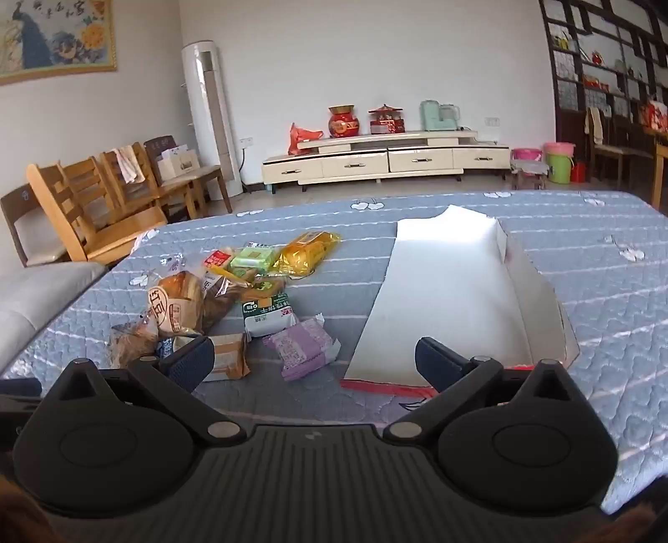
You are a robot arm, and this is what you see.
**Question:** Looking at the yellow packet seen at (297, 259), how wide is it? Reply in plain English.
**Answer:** The yellow packet seen at (297, 259): about 45 millimeters.

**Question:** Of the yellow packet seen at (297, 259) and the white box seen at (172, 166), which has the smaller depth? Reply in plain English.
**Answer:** The yellow packet is in front.

